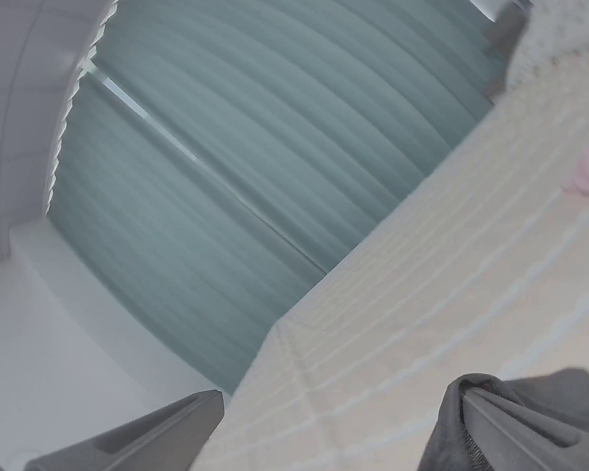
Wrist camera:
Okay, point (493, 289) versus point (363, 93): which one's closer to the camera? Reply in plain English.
Point (493, 289) sits closer.
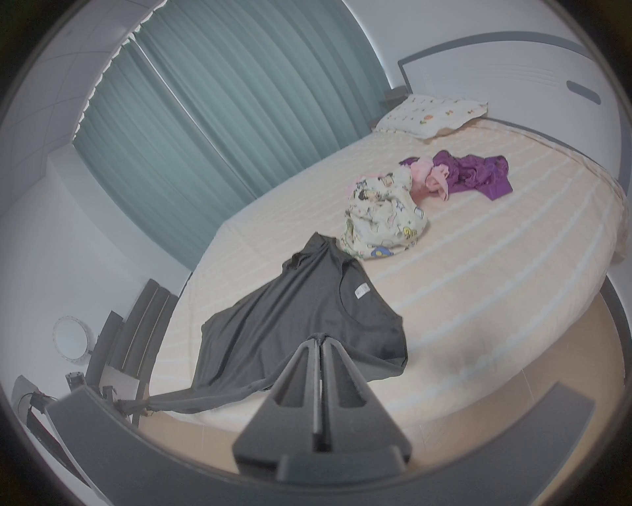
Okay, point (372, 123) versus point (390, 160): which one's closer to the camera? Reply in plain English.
Point (390, 160) sits closer.
